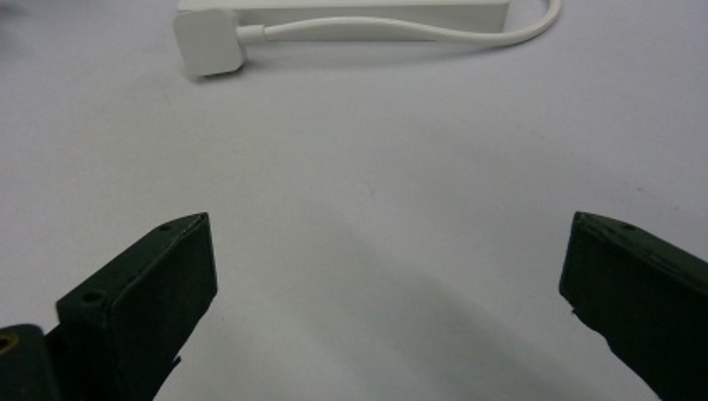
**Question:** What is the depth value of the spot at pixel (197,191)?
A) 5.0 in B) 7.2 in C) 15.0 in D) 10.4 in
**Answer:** B

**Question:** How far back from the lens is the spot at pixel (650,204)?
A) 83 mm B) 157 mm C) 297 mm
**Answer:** B

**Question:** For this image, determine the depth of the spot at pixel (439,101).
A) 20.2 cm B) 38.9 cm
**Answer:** A

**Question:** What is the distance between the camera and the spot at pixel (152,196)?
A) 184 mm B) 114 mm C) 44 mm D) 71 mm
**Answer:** A

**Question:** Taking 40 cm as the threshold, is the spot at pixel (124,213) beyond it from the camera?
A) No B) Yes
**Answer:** A

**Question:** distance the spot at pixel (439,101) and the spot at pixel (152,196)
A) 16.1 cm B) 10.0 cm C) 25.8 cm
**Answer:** A

